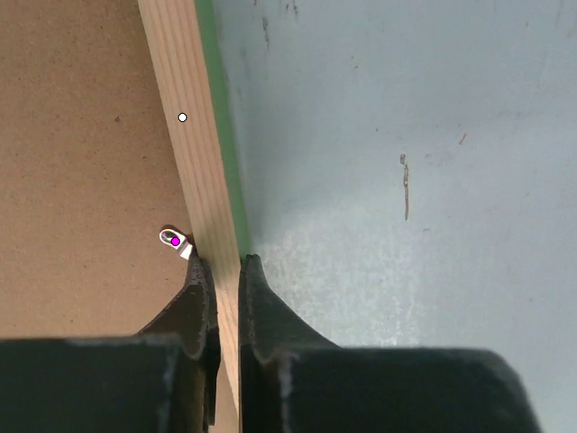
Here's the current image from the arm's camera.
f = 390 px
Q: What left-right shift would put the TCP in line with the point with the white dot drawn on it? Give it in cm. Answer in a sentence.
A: The sideways correction needed to align the end effector with the point with the white dot drawn on it is 1.4 centimeters to the left.
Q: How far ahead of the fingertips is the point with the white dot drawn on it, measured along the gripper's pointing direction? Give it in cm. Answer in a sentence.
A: The gripper's remaining advance to be level with the point with the white dot drawn on it is 1.6 centimeters.
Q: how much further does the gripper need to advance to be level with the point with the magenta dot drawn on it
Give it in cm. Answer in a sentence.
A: In the gripper's forward direction, the gap from the tips to the point with the magenta dot drawn on it measures 1.0 centimeters.
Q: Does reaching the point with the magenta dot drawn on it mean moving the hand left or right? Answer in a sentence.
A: In this image, the point with the magenta dot drawn on it sits on the gripper's left.
